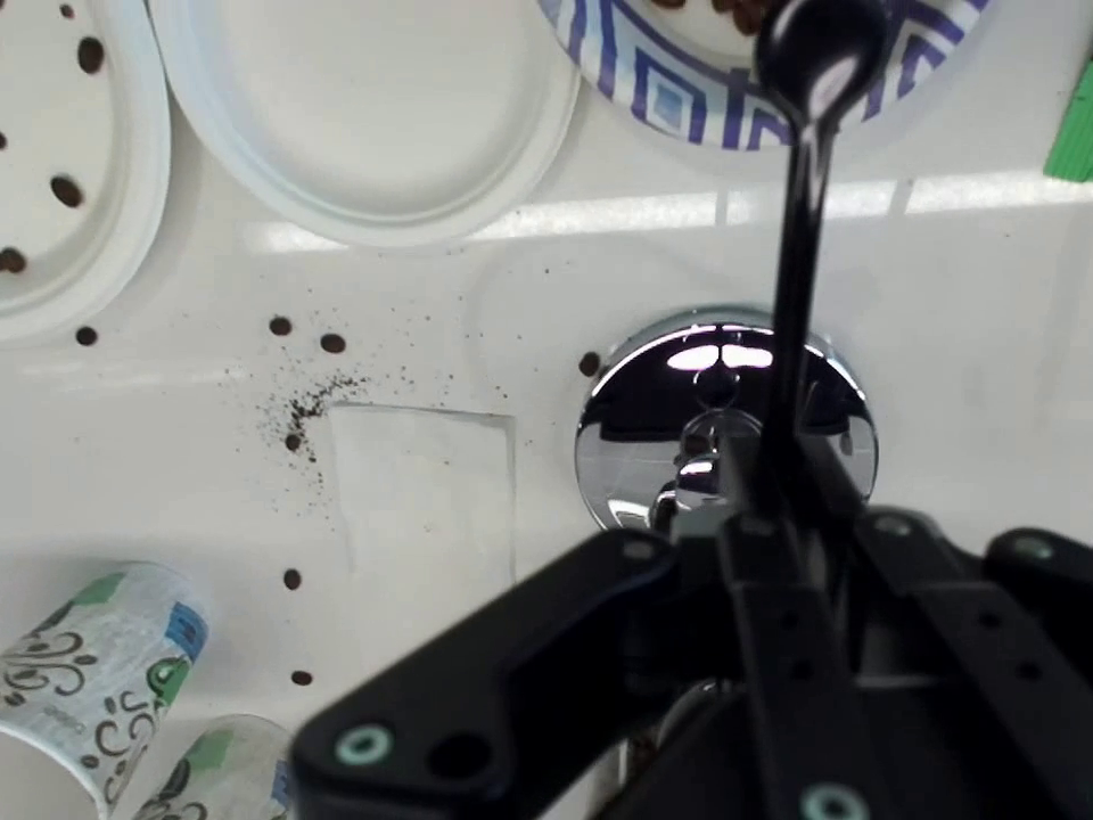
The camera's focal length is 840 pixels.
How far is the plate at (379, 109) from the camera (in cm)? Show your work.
Actual size ≈ 13.8 cm
Edge pixels: (191, 123), (567, 123)
Size in pixels = 567 - 191 = 376 px
Depth = focal length · actual size / size in pixels = 840 · 13.8 / 376 = 30.8 cm
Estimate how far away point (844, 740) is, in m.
0.08
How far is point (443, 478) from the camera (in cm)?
38.2
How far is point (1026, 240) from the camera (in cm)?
31.6
